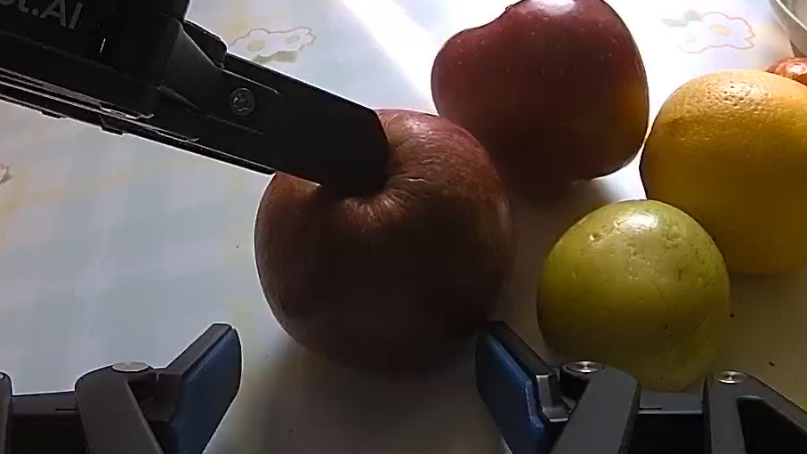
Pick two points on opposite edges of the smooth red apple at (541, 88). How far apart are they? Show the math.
Real size: about 5.6 cm
Edge pixels: (503, 11), (588, 181)
Size in pixels = sqrt((588 - 503)^2 + (181 - 11)^2) = 190 px
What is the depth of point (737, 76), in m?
0.160
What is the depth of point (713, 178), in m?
0.153
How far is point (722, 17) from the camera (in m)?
0.270
